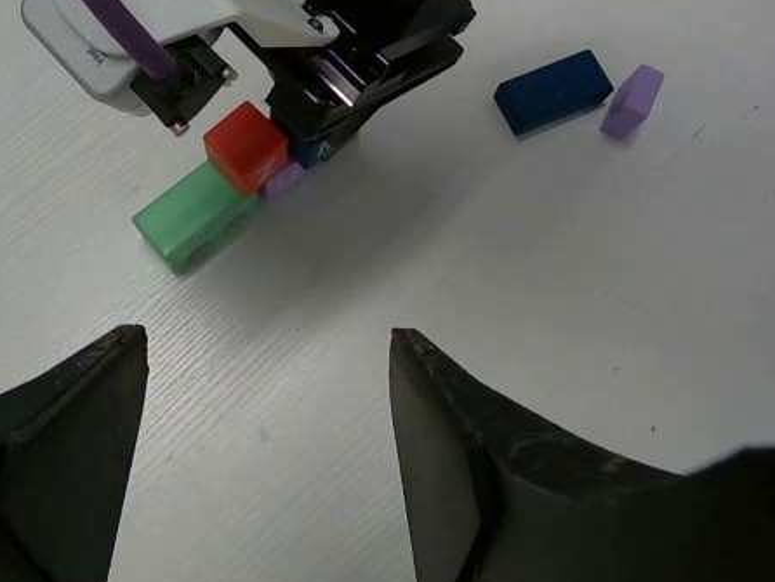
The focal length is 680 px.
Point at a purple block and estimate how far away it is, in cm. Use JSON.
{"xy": [633, 99], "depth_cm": 36.8}
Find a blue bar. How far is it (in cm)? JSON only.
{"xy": [553, 91], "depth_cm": 38.5}
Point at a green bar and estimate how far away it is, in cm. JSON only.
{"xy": [195, 214], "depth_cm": 35.0}
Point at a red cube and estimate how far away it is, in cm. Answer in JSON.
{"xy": [247, 150], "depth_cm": 32.6}
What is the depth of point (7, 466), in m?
0.08
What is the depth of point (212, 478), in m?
0.34
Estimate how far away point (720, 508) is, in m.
0.04
